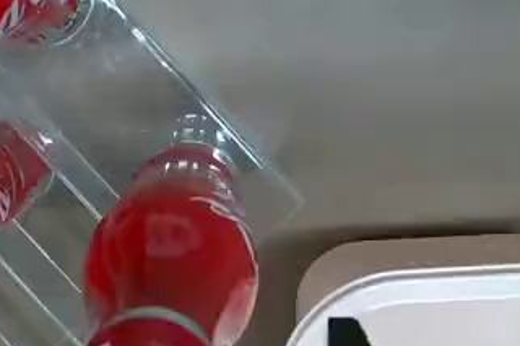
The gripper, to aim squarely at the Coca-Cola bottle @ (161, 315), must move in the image up.
